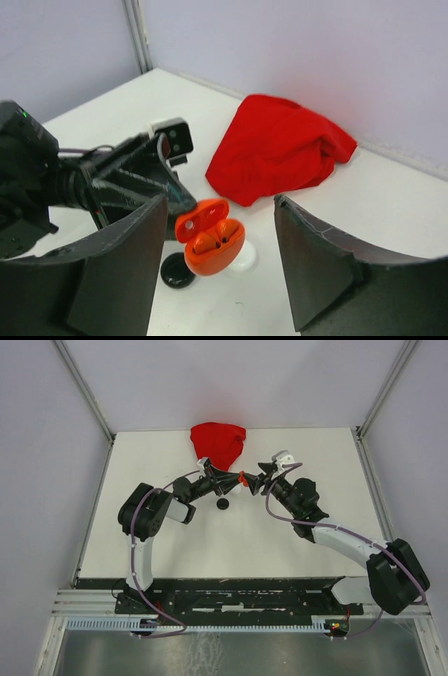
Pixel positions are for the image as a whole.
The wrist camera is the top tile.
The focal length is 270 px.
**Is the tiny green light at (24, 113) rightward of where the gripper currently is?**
no

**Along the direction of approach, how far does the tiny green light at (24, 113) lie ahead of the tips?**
That'd be 0.105 m.

